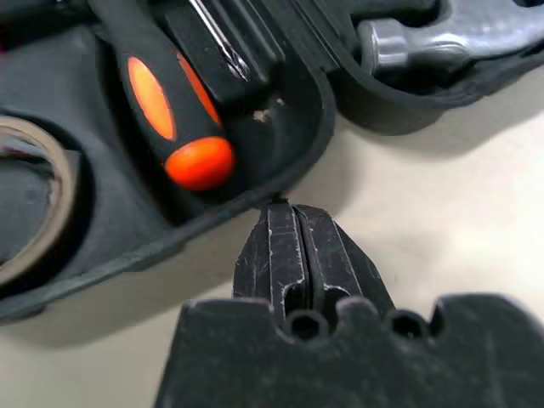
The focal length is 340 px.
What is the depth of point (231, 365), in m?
0.051
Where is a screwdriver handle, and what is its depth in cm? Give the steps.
Pixel: (178, 119)
Opposite edges: (131, 104), (196, 73)
Size in the image = sqrt((196 - 131)**2 + (104 - 73)**2) = 72 px
Real size ~ 2.5 cm
Depth = focal length * real size / size in the image = 340 * 2.5 / 72 = 11.8 cm
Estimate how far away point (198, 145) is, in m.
0.105
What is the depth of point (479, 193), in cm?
12.2
